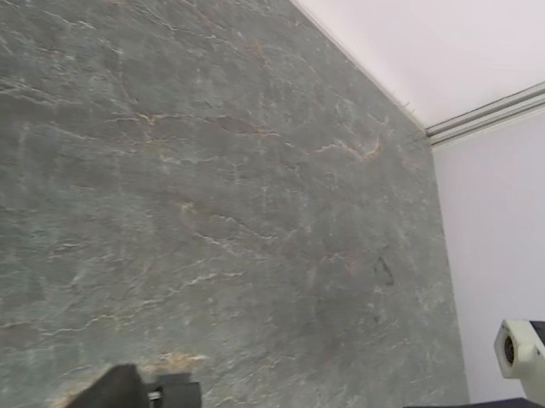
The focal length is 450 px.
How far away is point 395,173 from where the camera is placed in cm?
67.6

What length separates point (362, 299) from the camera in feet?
1.712

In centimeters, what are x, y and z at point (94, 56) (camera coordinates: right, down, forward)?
(-12.4, -10.1, 33.9)

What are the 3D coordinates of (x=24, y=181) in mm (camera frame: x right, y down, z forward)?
(-139, -15, 290)

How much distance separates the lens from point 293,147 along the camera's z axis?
1.621ft

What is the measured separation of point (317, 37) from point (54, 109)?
14.96 inches

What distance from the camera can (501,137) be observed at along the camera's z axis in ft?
2.608

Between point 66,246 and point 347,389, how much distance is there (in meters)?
0.295

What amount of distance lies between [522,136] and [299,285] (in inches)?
22.69

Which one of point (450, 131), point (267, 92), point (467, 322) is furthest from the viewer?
point (450, 131)

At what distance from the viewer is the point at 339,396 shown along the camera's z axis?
454mm

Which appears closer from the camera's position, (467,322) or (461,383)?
(461,383)

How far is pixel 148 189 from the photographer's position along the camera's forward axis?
0.348 metres

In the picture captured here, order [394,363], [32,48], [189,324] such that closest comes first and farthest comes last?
[32,48]
[189,324]
[394,363]

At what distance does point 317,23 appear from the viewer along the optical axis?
1.984 ft

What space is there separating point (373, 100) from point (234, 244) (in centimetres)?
38.4

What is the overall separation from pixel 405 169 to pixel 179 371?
0.490m

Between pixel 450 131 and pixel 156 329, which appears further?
pixel 450 131

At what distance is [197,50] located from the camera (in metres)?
0.417

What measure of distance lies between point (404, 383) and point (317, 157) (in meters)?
0.272

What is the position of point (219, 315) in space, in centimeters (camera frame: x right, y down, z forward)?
(-3.6, 7.7, 36.9)

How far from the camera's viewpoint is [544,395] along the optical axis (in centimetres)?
29.4

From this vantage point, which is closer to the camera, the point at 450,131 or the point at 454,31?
the point at 454,31
